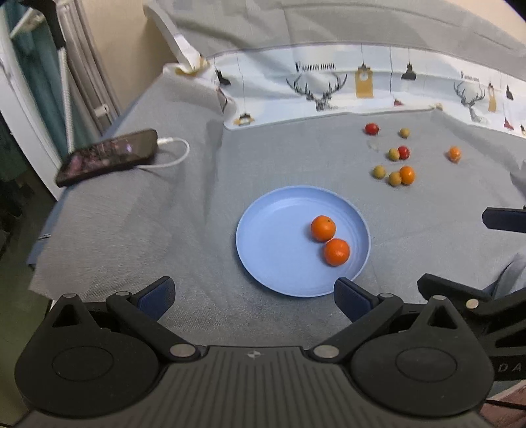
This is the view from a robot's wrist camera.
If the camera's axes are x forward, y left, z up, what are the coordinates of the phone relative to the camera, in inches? (11.4, 7.1, 3.6)
